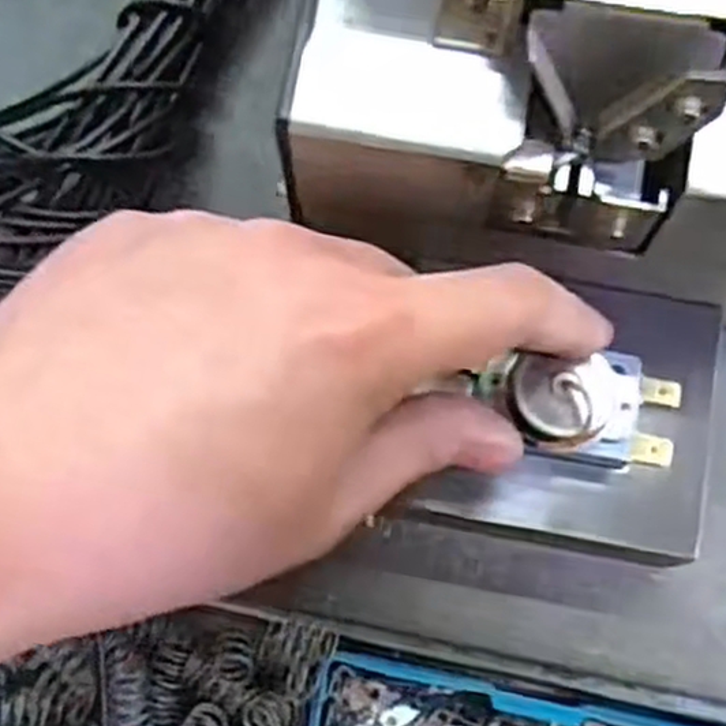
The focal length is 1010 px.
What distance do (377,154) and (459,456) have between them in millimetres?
71

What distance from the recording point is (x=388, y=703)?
27.9 centimetres

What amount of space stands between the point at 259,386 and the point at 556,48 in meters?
0.09

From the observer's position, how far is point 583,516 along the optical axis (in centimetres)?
25.1

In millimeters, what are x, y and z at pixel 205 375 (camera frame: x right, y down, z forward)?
(-28, 2, 179)

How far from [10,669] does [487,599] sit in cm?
13.7

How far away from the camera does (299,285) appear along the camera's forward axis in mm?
195

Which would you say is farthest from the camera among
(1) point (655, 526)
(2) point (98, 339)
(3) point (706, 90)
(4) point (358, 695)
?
(4) point (358, 695)

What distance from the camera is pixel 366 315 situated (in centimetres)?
19.2

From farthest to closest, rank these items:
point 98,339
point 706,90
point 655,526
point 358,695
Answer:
point 358,695 > point 655,526 > point 706,90 > point 98,339

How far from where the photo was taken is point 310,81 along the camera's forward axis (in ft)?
0.72

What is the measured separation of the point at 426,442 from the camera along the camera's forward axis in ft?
0.75

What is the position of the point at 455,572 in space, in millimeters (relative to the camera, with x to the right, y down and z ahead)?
(25, 56, 270)

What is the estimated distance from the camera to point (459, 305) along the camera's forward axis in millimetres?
204

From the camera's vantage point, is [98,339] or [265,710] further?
[265,710]

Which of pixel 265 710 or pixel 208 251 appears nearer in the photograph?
pixel 208 251

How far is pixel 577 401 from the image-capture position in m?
0.24

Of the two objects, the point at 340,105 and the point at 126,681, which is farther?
the point at 126,681

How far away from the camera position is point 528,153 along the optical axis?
0.22m

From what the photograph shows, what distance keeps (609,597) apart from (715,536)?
33mm

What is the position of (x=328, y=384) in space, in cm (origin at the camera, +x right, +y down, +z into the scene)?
(-0.7, 0.4, 18.9)

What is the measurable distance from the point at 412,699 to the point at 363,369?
0.13m

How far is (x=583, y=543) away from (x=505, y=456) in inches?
1.30
